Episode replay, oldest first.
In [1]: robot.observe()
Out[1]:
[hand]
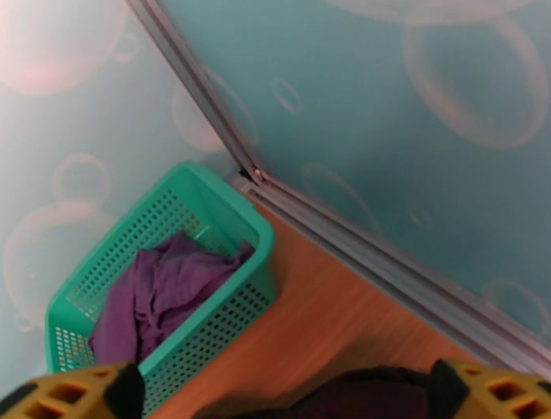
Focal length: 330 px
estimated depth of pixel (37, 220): 0.433 m.
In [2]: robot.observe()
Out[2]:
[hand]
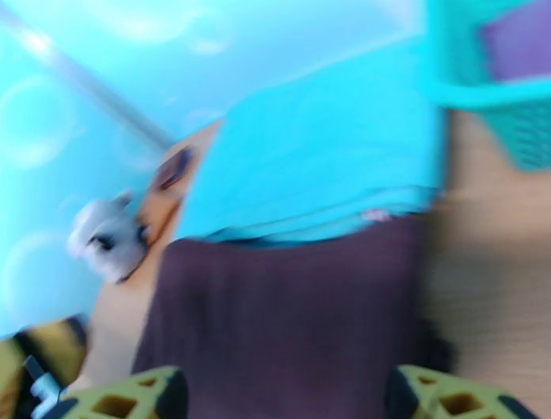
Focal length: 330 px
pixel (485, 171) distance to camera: 0.213 m.
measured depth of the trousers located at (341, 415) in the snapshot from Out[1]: 0.227 m.
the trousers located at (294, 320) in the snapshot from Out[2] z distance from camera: 0.223 m.
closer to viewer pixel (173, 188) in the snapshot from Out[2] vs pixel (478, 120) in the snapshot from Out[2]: Pixel (478, 120) in the snapshot from Out[2].
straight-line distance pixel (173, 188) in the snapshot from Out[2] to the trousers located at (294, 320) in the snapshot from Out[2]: 0.468 m.
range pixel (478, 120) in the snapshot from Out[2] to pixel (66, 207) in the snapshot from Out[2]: 0.819 m.
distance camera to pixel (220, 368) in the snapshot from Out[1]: 0.344 m.
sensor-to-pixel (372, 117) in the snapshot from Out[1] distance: 0.267 m.
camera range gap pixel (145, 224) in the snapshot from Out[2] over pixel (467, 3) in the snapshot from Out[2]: 0.310 m.
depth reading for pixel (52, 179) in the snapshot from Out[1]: 0.430 m.
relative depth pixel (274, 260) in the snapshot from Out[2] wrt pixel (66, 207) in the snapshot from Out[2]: -0.414 m.
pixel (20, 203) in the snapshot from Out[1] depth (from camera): 0.406 m.
